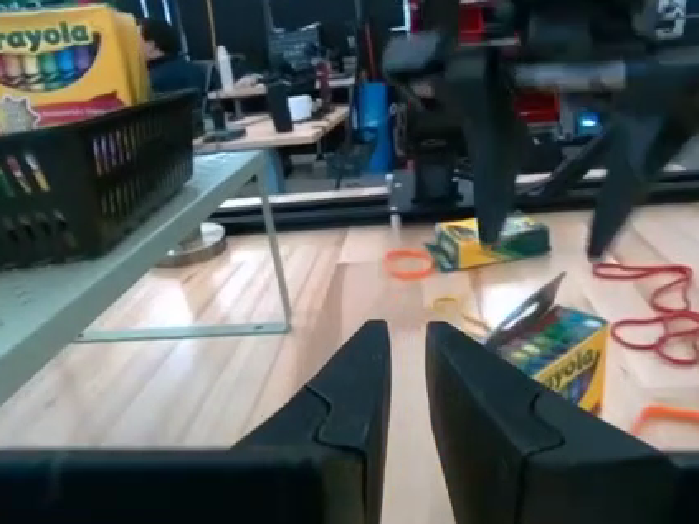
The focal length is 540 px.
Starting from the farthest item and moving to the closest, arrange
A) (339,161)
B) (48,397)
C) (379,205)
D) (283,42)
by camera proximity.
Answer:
(283,42) → (339,161) → (379,205) → (48,397)

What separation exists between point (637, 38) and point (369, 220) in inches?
19.21

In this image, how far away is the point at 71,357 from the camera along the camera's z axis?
0.46 metres

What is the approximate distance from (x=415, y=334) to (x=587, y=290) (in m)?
0.16

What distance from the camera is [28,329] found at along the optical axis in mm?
166

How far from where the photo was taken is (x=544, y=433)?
6.2 cm

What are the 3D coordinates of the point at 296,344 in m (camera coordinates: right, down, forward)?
(-0.043, 0.067, 0.436)

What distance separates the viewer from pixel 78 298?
7.35 inches

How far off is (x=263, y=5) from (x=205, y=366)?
3.87m

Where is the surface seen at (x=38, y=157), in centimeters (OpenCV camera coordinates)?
(-11.1, -3.7, 19.2)

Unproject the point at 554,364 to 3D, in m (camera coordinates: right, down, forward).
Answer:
(0.080, 0.040, 0.207)

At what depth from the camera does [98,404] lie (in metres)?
0.39

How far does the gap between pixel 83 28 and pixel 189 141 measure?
8.6 cm

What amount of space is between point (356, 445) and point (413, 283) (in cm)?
45.7

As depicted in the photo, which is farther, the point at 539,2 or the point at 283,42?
the point at 283,42

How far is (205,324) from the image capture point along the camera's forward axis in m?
0.49

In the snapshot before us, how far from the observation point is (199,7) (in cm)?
388.6

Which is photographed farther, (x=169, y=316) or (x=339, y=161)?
(x=339, y=161)

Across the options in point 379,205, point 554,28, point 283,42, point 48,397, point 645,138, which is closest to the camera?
point 645,138

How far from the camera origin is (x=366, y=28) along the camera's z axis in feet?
11.91

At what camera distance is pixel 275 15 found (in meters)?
3.75

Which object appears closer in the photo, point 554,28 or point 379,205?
point 554,28

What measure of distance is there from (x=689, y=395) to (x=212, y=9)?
4139 mm
